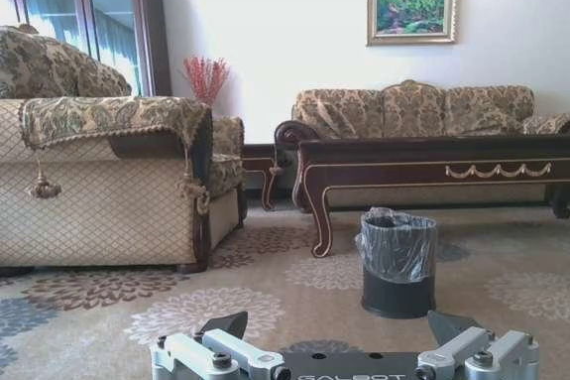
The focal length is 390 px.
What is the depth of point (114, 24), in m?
3.083
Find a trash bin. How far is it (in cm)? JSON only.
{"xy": [395, 241], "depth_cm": 105.9}
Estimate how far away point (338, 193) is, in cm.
276.8
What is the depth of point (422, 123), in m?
3.288
